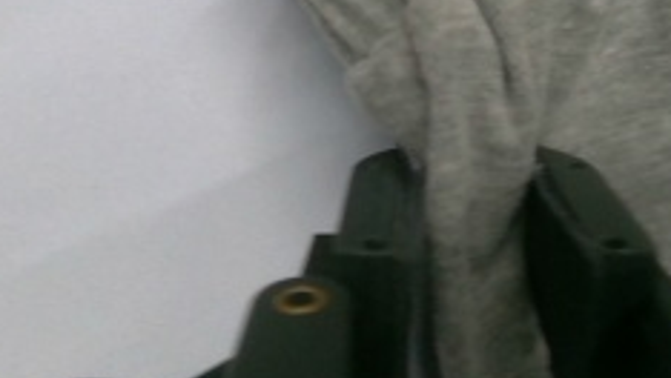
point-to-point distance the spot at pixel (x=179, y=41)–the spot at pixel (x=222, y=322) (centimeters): 5.7
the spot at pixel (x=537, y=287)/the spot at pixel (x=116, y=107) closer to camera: spot at pixel (x=537, y=287)
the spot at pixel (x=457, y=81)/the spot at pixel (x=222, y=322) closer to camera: spot at pixel (x=457, y=81)
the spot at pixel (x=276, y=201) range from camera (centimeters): 11.7
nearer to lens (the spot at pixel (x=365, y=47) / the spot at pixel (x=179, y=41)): spot at pixel (x=365, y=47)
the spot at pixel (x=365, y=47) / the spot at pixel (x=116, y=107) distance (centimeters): 5.7
